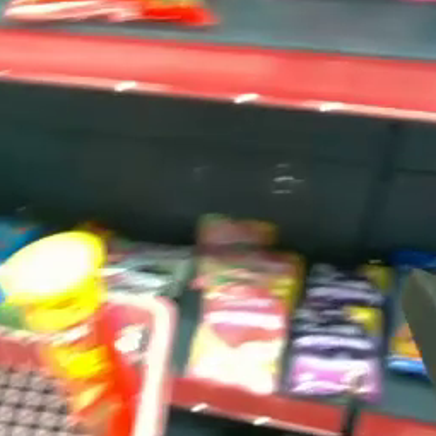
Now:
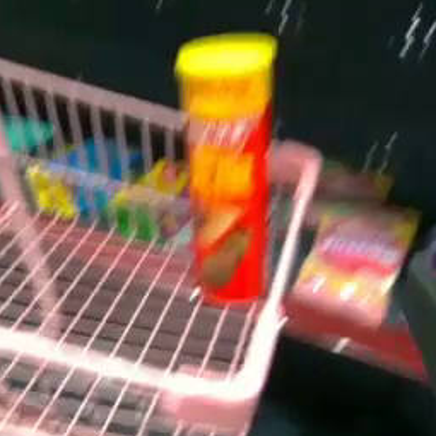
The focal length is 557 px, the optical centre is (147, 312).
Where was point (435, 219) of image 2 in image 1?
[314, 263]
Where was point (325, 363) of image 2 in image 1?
hidden
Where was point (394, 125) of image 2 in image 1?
[263, 180]
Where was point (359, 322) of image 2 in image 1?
[251, 395]
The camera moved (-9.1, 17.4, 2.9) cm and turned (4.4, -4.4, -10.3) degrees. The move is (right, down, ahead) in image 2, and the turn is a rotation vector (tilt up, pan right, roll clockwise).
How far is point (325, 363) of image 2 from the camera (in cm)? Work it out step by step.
Same point in image 1: hidden, so can't triangulate
Depth by eye ≈ 110.3 cm
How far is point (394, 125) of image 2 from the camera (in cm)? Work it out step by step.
Same point in image 1: (263, 180)
Lens distortion: small
With the camera's turn undone = (263, 180) rotated by (-4.4, 4.4, 10.3) degrees = (325, 249)
Disparity in y = 249 − 125 = 124 px
Pixels from centre = 249 − 312 = -63 px
Depth = (focal length × move down − pixels from centre × move ahead) ÷ disparity = (557 × 17.4 − (-63) × 2.9) ÷ 124 = (9691.8 − (-182.7)) ÷ 124 = 9874.5 ÷ 124 = 79.6 cm
